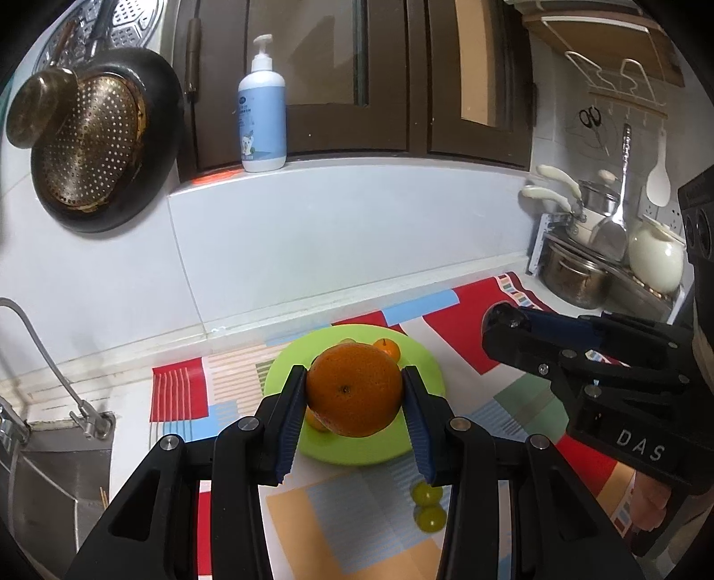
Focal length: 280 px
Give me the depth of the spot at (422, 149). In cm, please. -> Approximately 41.8 cm.
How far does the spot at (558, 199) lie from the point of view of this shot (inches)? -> Close to 17.0 in.
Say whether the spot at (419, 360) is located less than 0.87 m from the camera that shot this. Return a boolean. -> true
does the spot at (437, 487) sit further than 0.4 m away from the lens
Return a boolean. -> false
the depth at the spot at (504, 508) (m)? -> The depth is 0.184 m.
